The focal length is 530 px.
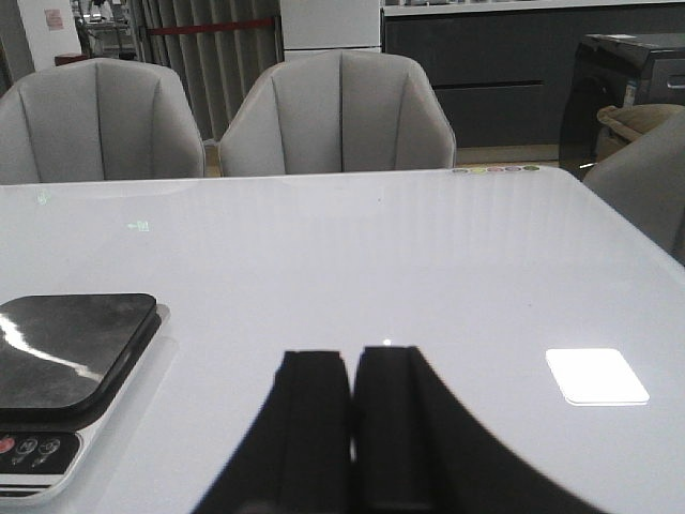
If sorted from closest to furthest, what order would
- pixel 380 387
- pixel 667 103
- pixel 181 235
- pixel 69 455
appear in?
1. pixel 380 387
2. pixel 69 455
3. pixel 181 235
4. pixel 667 103

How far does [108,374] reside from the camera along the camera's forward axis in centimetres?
36.1

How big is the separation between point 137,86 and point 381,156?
0.541 metres

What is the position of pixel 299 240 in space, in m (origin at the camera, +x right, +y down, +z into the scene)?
(-0.049, -0.005, 0.639)

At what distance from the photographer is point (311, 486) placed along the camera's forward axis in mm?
73

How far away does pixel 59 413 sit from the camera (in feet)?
1.097

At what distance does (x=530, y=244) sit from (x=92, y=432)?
469mm

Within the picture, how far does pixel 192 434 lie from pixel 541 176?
2.123 ft

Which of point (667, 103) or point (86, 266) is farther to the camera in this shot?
point (667, 103)

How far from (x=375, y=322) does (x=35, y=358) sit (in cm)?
26.5

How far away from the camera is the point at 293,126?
1.139 metres

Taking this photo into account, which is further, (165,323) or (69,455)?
(165,323)

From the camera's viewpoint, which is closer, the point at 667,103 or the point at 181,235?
the point at 181,235

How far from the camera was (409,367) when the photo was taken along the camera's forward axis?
10.7 cm

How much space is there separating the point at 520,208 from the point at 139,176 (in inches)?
32.42

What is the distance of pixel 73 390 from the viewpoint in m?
0.346

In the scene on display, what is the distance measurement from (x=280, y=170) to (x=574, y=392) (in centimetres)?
86.2

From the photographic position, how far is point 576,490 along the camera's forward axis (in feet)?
1.001

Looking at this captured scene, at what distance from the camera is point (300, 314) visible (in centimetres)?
48.7

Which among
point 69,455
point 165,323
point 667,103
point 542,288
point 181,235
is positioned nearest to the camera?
point 69,455

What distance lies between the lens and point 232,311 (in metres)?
0.497

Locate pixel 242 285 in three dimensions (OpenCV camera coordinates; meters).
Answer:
(-0.100, 0.042, 0.542)

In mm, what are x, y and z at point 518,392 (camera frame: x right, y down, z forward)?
(129, 106, 381)
